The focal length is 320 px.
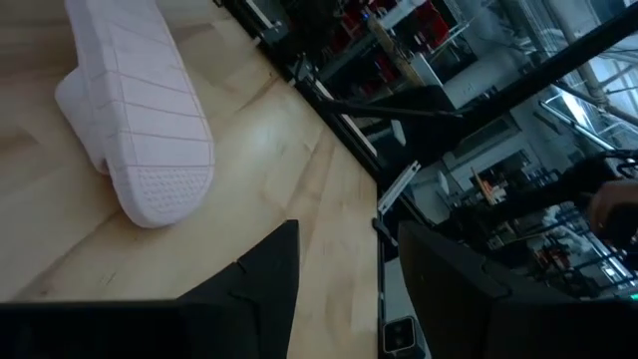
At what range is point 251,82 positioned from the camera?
54.9 cm

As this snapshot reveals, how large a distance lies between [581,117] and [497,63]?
120.8 centimetres

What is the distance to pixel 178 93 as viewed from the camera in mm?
286

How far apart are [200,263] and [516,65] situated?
489.4 centimetres

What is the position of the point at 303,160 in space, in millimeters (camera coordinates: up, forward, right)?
(38, 542, -29)

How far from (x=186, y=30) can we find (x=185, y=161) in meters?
0.30

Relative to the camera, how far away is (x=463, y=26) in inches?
160.73

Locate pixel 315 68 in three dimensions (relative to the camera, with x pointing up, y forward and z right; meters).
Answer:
(0.263, 0.743, -0.013)

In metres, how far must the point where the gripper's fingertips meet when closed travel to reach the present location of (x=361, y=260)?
0.42

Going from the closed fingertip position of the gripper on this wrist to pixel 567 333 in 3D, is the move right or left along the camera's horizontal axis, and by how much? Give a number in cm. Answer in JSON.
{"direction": "right", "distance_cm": 2.3}

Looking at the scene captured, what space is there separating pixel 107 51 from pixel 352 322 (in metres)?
0.38

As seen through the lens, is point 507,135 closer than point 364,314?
No

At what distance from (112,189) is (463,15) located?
15.716 feet

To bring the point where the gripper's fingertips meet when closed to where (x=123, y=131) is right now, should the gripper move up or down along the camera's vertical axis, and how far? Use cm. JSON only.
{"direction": "up", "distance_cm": 5.5}

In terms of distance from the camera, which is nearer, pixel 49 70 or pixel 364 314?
pixel 49 70

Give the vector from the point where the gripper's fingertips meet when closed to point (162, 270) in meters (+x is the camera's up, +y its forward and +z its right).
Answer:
(-0.048, 0.136, -0.131)

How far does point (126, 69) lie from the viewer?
0.24 meters

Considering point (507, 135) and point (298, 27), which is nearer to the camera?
point (298, 27)

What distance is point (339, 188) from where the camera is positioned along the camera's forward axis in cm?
59.5

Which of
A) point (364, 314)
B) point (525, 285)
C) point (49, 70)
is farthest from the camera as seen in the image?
point (364, 314)

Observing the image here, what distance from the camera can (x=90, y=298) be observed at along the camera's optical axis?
19.9 cm

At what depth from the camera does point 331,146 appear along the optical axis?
68.2cm

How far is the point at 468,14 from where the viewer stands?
4.05 metres

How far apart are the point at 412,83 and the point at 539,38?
2596 millimetres

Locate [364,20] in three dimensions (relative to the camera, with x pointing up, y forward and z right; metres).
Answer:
(1.141, 2.260, 0.305)

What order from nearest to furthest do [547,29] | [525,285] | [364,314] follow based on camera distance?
[525,285] → [364,314] → [547,29]

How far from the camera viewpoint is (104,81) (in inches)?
8.93
